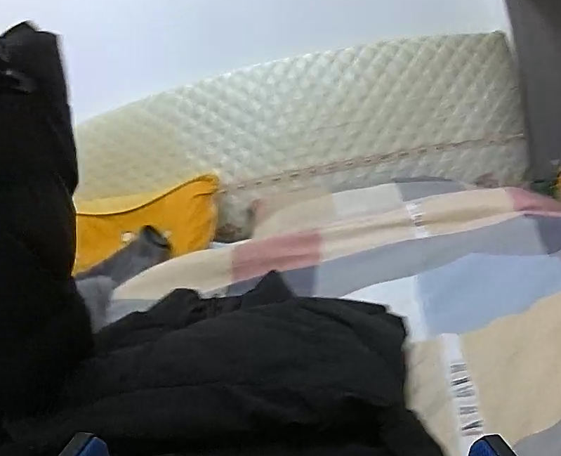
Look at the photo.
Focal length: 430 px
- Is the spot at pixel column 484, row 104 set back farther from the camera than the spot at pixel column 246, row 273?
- yes
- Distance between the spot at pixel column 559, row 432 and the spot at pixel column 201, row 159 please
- ~121.1cm
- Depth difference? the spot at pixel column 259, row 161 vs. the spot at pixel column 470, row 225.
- ~48.3cm
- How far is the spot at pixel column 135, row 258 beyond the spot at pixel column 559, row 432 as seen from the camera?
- ~79.5cm
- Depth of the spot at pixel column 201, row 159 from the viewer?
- ~132.8cm
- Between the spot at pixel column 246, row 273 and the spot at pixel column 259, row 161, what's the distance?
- ~53.0cm
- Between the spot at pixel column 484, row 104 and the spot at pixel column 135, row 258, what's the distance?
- ~110.7cm
